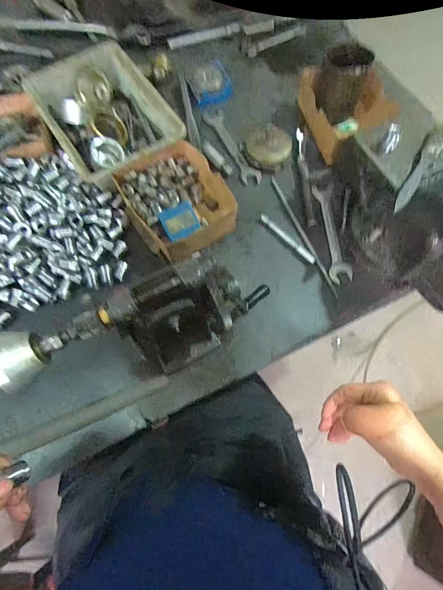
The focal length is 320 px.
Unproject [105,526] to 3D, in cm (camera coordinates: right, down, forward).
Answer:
(-15.3, 30.4, 41.9)

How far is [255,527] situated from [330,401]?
0.175 metres

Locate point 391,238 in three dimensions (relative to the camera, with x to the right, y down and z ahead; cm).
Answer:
(24.1, -8.0, 45.2)

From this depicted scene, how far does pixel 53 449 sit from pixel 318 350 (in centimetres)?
82.3

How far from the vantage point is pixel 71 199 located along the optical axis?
47.7 centimetres

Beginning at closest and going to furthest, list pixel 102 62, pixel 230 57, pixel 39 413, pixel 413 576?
pixel 39 413 < pixel 102 62 < pixel 230 57 < pixel 413 576

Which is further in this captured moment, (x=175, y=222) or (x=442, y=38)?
(x=442, y=38)

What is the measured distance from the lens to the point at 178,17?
0.703 metres

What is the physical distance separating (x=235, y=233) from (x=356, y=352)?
738 millimetres

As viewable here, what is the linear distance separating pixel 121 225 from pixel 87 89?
281 millimetres

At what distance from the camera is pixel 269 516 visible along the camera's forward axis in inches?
14.91

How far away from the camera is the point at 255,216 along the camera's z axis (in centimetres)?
50.6

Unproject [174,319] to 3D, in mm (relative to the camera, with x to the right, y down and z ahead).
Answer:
(-46, 24, 308)

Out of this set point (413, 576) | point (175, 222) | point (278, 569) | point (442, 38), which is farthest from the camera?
point (442, 38)

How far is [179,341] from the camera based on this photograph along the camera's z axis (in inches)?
16.84

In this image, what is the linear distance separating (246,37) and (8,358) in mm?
734

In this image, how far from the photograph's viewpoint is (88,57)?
54.6 centimetres

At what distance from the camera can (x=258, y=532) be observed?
0.371 meters

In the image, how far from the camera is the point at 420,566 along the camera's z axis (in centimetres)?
82.5

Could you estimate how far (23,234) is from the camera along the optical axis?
0.446 meters

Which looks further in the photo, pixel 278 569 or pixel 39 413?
pixel 39 413

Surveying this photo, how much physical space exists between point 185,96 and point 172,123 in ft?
0.405

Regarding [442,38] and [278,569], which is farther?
[442,38]
